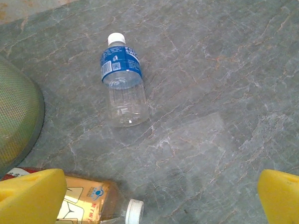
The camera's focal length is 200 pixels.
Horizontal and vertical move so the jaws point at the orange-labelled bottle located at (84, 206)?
Left: 9.0 centimetres, down: 13.4 centimetres
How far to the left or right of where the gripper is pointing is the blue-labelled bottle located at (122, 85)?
Left: 5.7 centimetres
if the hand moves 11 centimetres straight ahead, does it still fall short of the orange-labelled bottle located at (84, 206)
No
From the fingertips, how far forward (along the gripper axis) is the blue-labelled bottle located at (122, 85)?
19.8 centimetres
